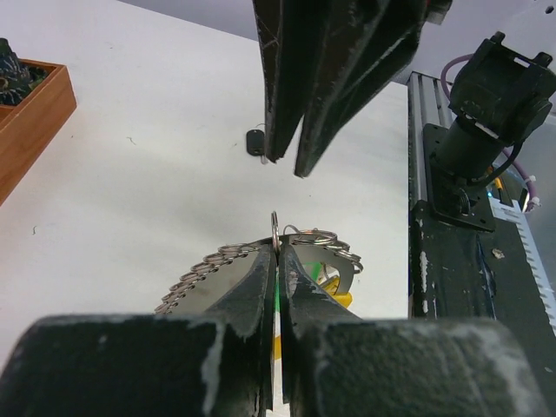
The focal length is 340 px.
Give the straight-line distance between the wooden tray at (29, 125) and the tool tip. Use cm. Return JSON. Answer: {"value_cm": 29.0}
